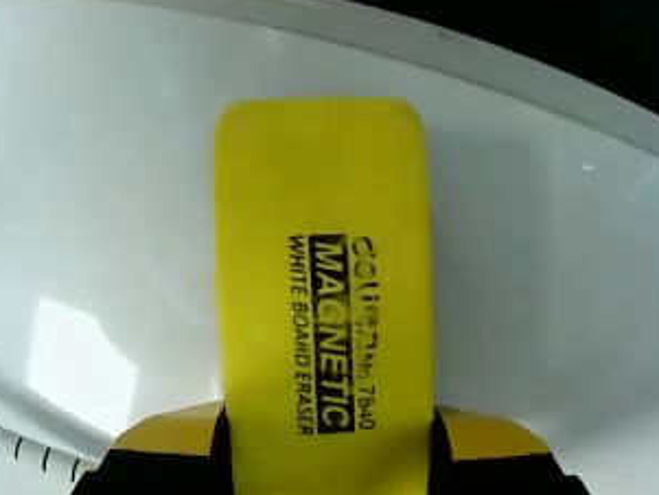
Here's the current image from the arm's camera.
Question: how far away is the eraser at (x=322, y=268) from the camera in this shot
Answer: 9.3 centimetres

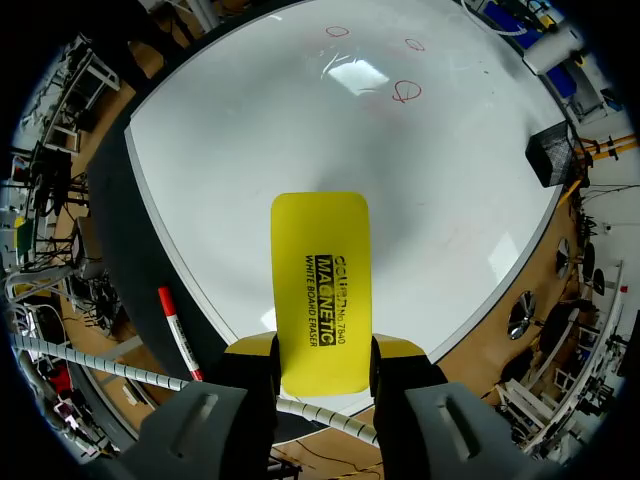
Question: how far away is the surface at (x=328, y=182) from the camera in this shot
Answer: 19.9 centimetres

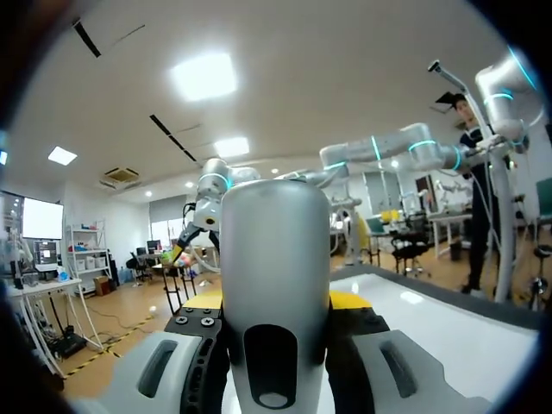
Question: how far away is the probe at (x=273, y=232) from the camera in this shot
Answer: 7.2 centimetres

